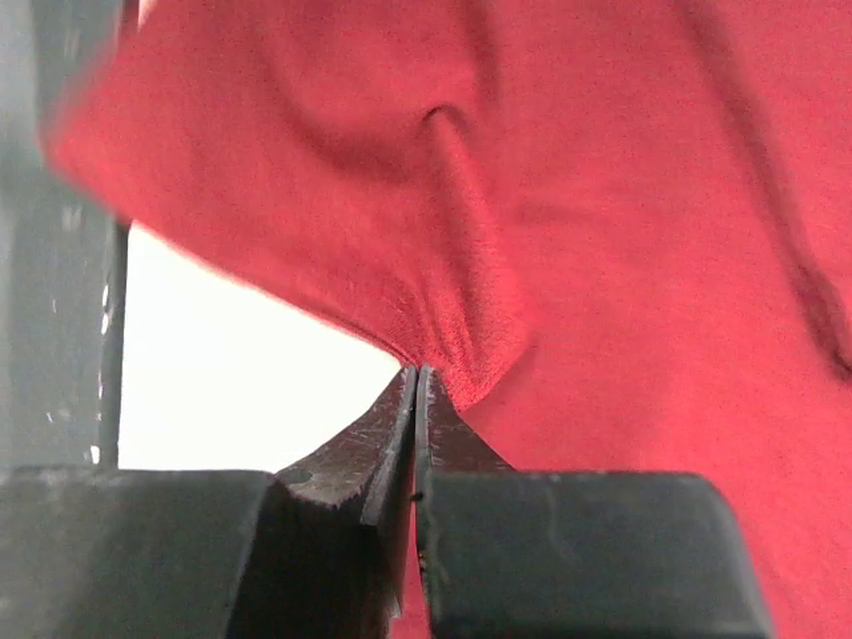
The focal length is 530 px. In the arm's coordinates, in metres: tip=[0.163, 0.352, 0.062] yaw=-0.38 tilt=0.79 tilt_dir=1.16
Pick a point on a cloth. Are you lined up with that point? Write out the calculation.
Cloth: pixel (575, 205)
Spot straight below the gripper: (420, 355)
Error right in the image ~ 0.058 m
Error up in the image ~ 0.055 m
Image right, in the arm's axes = (cos(yaw), sin(yaw)) = (cos(-0.38), sin(-0.38)) = (0.929, -0.371)
Image up, in the arm's axes = (-sin(yaw), cos(yaw)) = (0.371, 0.929)
Move = error right * image right + error up * image up = 0.058 * (0.929, -0.371) + 0.055 * (0.371, 0.929) = (0.074, 0.030) m
Goal = tip + move = (0.163, 0.352) + (0.074, 0.030) = (0.237, 0.382) m
Distance to move = sqrt(0.074**2 + 0.030**2) = 0.080 m
Lined up (within 0.02 m)? 0.080 >= 0.02, so no
